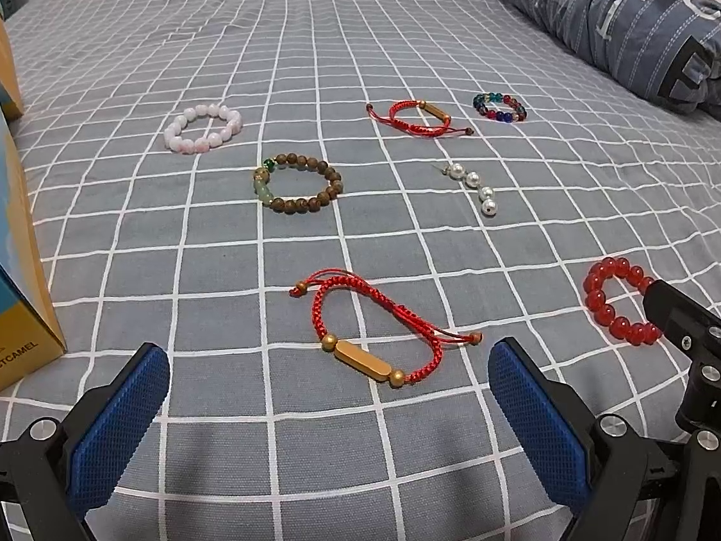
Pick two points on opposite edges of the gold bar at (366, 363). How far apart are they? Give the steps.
Real size: about 2.9 cm
Opposite edges: (335, 346), (389, 376)
Apparent size = sqrt((389 - 335)^2 + (376 - 346)^2) = 62 px
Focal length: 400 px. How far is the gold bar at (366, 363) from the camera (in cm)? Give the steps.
Depth = focal length * real size / apparent size = 400 * 2.9 / 62 = 18.7 cm
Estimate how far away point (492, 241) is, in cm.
24.7
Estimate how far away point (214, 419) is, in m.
0.16
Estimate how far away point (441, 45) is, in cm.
55.7
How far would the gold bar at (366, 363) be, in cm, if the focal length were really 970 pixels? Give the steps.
Depth = focal length * real size / apparent size = 970 * 2.9 / 62 = 45.4 cm
